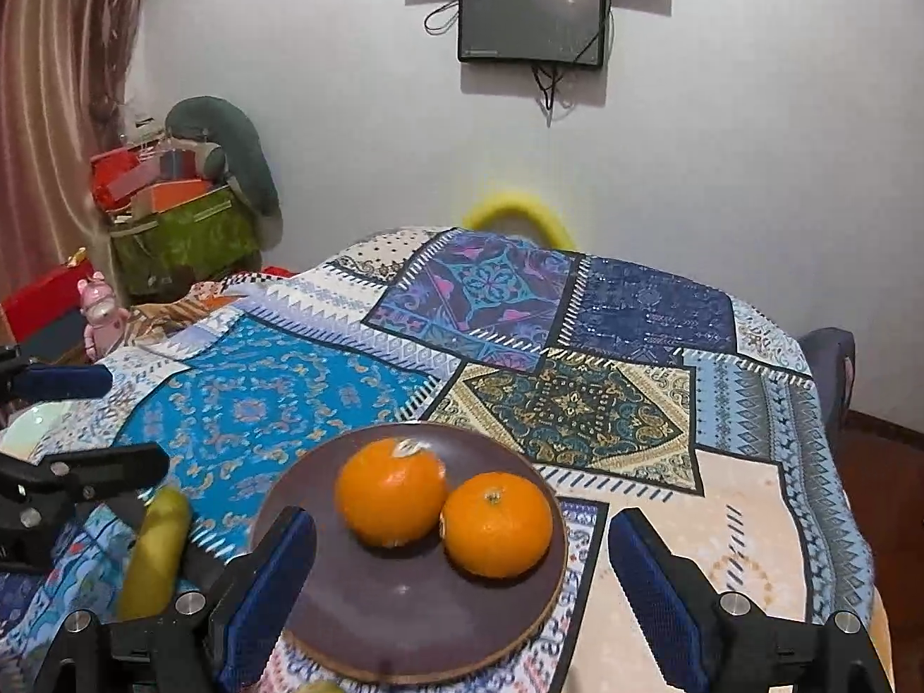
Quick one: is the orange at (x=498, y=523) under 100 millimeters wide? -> yes
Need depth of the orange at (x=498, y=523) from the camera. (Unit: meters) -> 0.23 meters
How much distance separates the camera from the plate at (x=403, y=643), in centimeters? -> 21 centimeters
